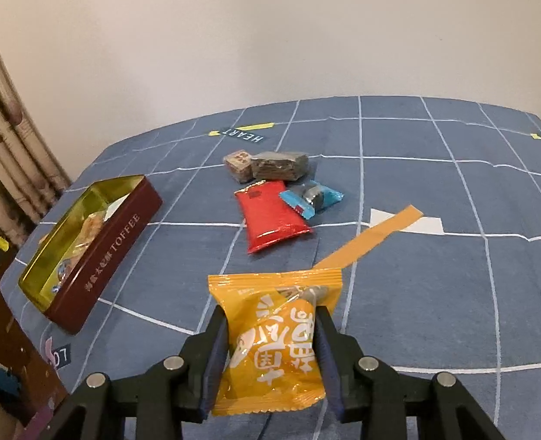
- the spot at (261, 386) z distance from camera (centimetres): 8.9
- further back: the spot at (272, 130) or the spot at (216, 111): spot at (216, 111)
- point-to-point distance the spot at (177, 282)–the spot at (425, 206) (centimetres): 26.3
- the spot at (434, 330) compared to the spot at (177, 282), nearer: spot at (434, 330)
